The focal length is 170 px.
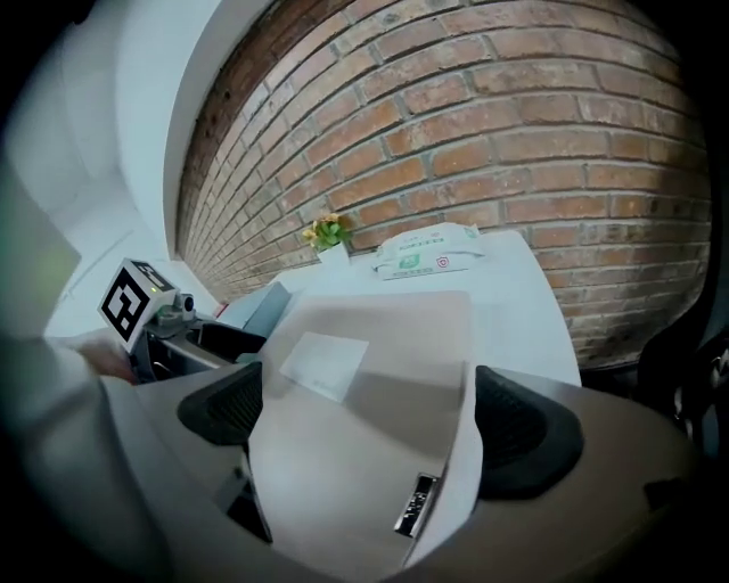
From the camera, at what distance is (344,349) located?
0.501 feet

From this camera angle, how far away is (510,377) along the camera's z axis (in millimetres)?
70

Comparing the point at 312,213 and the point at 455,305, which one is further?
the point at 312,213

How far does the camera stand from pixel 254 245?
0.667 metres

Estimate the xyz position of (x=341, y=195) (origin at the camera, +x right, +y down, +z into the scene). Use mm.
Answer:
(-57, -218, 379)

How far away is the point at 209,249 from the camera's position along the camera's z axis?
96.0cm

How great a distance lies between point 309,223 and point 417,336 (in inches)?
18.08

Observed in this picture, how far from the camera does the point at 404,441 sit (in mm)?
79

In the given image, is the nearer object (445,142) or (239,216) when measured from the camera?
(445,142)

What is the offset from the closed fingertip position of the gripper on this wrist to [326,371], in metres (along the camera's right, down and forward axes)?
(-0.027, 0.021, 0.033)

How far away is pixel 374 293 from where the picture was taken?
1.011ft

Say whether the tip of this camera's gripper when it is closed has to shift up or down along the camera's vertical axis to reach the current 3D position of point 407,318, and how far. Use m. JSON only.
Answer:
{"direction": "up", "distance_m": 0.025}

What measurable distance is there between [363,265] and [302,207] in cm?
24.8

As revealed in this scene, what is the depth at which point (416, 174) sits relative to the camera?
29.0 centimetres

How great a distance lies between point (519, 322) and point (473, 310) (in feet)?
0.188

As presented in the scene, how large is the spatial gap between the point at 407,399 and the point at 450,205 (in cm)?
34.0

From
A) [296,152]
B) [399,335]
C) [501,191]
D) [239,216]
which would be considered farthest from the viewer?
[239,216]

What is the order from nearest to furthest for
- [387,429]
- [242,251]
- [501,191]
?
1. [387,429]
2. [501,191]
3. [242,251]

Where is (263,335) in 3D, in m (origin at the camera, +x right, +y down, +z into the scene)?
(-0.216, 0.103, 0.331)

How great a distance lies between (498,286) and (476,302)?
43mm

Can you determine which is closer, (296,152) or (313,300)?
(313,300)

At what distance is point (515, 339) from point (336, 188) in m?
0.430

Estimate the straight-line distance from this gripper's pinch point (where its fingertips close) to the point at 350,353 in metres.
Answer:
0.040

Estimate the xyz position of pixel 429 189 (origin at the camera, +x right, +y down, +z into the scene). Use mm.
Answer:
(126, -190, 298)

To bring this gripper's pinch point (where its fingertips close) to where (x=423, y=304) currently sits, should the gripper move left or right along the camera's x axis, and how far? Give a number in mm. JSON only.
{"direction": "right", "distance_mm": 62}

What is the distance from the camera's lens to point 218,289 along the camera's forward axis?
1550 mm

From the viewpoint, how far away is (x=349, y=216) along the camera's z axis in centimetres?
41.1
